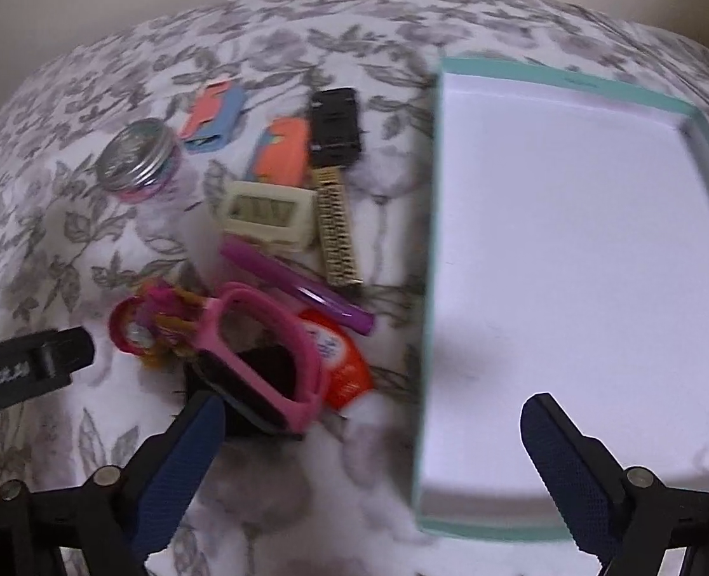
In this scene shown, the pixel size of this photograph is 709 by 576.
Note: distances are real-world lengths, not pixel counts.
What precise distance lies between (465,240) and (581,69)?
238 mm

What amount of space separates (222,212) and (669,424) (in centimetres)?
26.9

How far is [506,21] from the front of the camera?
32.0 centimetres

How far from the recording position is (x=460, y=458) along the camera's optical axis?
16.1 centimetres

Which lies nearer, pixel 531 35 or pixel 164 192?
pixel 164 192

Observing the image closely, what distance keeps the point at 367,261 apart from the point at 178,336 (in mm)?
107

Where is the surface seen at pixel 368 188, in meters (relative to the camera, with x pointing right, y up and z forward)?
(0.009, 0.062, 0.238)

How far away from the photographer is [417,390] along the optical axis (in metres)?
0.18

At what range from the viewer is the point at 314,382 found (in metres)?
0.15

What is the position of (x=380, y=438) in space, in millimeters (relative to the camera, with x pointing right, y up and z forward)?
(12, -70, 173)

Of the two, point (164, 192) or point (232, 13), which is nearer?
point (164, 192)

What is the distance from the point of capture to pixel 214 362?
0.14 m

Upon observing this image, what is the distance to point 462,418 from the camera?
0.17 metres

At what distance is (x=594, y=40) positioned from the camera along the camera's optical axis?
11.68 inches

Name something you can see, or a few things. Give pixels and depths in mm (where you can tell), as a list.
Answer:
- pink glossy watch strap (268, 351): 169 mm
- purple pen (293, 284): 178 mm
- small red-and-white tube (341, 367): 171 mm
- black toy car (338, 126): 236 mm
- shallow rectangular tray (438, 243)
- ribbed metal lid (138, 160): 245 mm

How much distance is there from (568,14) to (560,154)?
277 millimetres

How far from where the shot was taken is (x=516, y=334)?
0.18 m

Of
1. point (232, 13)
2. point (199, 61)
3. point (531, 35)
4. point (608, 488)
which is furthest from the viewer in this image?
point (232, 13)
